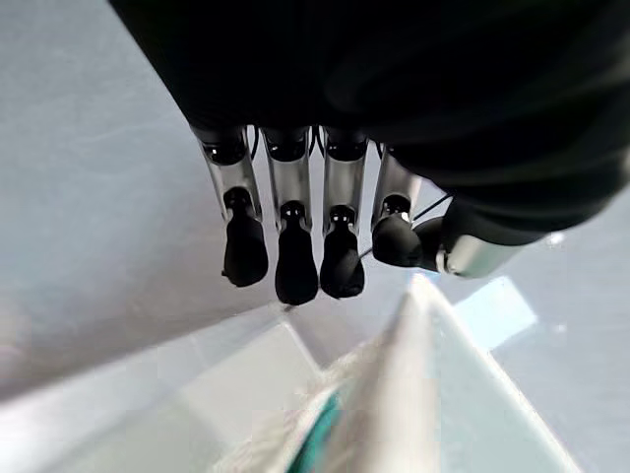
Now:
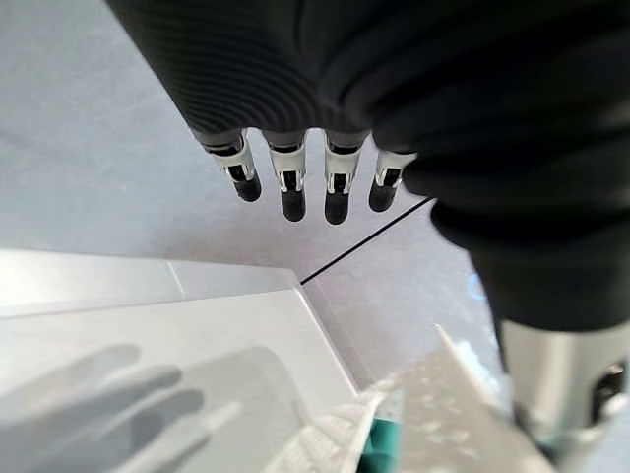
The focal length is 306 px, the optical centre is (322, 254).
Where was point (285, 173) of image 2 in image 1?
moved
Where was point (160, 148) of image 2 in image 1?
[130, 178]
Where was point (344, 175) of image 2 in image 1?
moved
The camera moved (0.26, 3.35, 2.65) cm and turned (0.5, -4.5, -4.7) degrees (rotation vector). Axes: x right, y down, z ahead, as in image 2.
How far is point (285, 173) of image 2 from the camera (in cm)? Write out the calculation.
Match in image 1: it moved, so can't triangulate
Depth ≈ 17.4 cm
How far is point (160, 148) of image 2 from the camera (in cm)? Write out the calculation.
Match in image 1: (130, 178)
Lens distortion: small
With the camera's turn undone = (130, 178) rotated by (-0.5, 4.5, 4.7) degrees = (169, 170)
Disparity in y = 170 − 148 = 22 px
Pixels from centre = 170 − 254 = -84 px
Depth = (focal length × move down − pixels from centre × move ahead) ÷ disparity = (306 × 3.35 − (-84) × 2.65) ÷ 22 = (1025.1 − (-222.6)) ÷ 22 = 1247.7 ÷ 22 = 56.7 cm
